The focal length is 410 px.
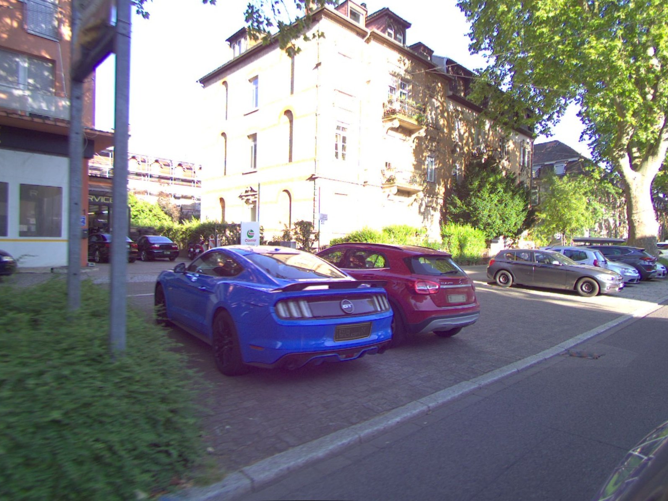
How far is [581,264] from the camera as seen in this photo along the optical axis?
14.3 metres

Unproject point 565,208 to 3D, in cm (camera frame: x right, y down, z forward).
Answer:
(2133, -380, 3977)

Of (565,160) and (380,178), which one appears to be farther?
(565,160)

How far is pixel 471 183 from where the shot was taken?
3002cm

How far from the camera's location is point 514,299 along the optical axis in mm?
11907

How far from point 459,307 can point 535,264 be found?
1056cm

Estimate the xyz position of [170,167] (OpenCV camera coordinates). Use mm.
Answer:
(-20876, -10240, 51624)

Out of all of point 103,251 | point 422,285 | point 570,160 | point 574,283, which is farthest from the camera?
point 570,160

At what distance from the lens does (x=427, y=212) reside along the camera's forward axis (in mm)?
29650

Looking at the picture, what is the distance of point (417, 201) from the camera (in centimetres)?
2784

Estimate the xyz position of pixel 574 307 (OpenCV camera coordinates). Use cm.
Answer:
(614, 141, 1104)

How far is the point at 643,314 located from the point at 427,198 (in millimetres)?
19258

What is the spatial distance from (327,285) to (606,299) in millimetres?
11915

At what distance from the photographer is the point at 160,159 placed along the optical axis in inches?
2001

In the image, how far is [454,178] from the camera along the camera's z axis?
30.1 metres

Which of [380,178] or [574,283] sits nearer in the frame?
[574,283]

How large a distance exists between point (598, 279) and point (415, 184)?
522 inches

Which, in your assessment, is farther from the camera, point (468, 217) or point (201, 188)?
point (201, 188)

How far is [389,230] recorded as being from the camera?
2109 centimetres

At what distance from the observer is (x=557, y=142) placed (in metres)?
61.1

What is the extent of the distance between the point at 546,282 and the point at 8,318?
15.3m

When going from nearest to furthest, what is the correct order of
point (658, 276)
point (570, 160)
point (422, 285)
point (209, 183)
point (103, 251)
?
point (422, 285) → point (103, 251) → point (658, 276) → point (209, 183) → point (570, 160)

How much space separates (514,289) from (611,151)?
16.0 meters
